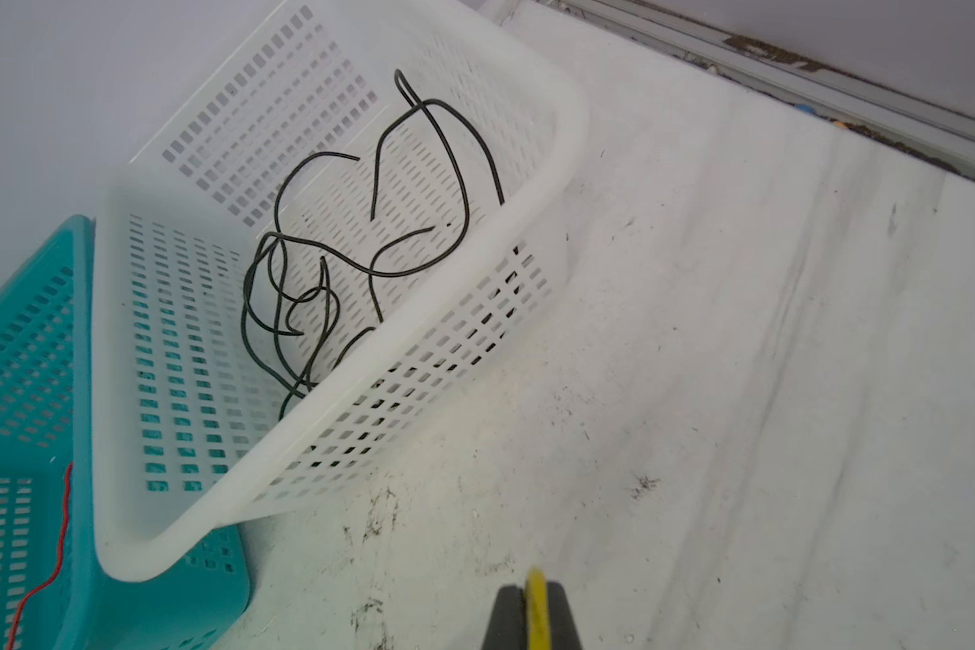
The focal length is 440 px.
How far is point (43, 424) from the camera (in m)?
0.407
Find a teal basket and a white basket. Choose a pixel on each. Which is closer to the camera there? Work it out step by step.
Teal basket: at (111, 638), depth ≈ 18.9 cm
White basket: at (202, 462), depth ≈ 22.4 cm
Comparison: 18.9 < 22.4
Answer: teal basket
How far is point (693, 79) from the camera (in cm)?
27.7
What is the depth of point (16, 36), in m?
0.295
